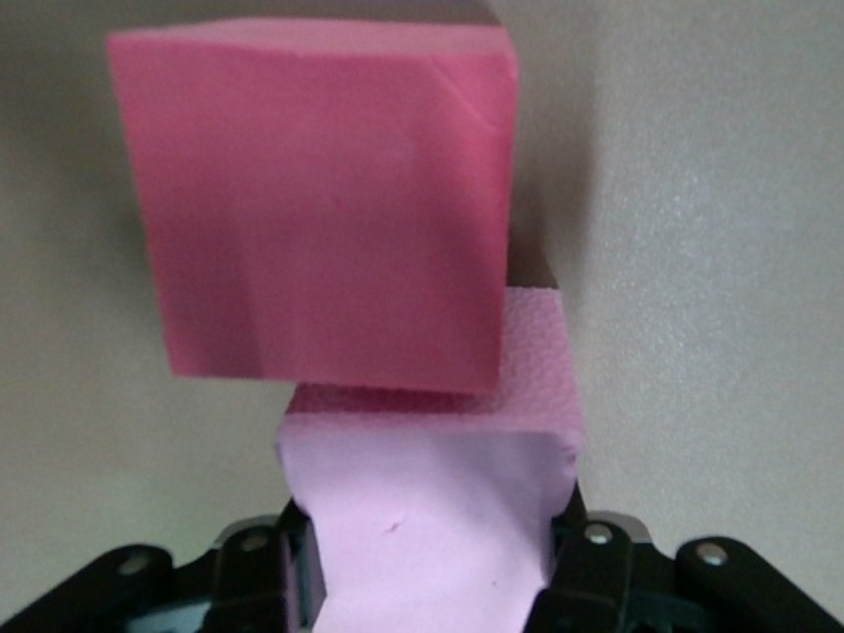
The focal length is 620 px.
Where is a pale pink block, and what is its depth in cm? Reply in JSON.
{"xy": [433, 495], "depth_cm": 12.0}
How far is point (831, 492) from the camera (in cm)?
19.5
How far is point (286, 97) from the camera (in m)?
0.090
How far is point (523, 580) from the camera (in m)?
0.128
